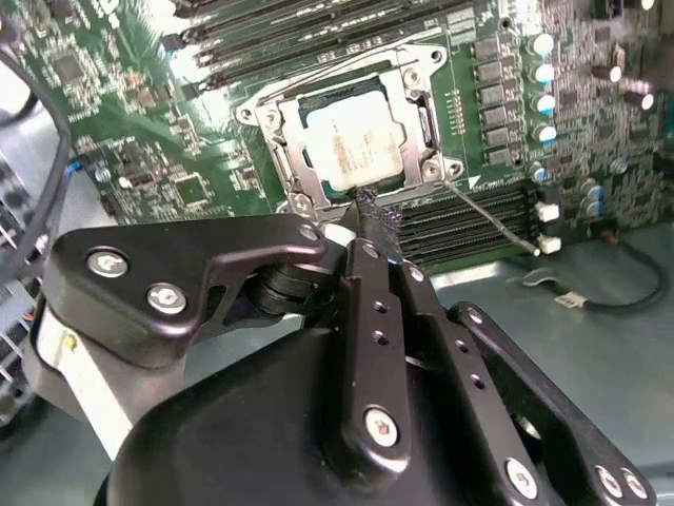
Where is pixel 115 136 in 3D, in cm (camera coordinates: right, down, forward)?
(-11.4, -5.9, 21.4)

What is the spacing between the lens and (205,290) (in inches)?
3.08

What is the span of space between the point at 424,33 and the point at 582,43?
0.235 feet

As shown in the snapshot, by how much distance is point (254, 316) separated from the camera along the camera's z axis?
107 mm

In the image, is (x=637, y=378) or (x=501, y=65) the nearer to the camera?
(x=637, y=378)

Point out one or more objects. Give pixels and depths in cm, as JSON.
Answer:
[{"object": "thin metal locking lever", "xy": [490, 216], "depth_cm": 22.4}, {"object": "green motherboard", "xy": [127, 158], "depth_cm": 22.0}, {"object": "cpu cover", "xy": [282, 142], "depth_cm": 20.9}]

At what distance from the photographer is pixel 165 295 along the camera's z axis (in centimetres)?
7.2

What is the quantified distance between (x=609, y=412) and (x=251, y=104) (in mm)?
200

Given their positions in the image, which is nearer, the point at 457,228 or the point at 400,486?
the point at 400,486

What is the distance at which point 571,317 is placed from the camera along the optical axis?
0.652 ft

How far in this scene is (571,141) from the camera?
0.684 ft

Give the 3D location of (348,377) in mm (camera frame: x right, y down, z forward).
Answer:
(2, 21, 69)

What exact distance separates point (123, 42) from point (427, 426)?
0.208 meters

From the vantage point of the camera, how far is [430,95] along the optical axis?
194 millimetres

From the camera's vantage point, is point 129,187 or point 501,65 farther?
point 129,187

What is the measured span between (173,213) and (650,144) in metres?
0.254

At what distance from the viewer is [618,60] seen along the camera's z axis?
0.186 meters

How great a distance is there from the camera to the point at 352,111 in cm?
19.6
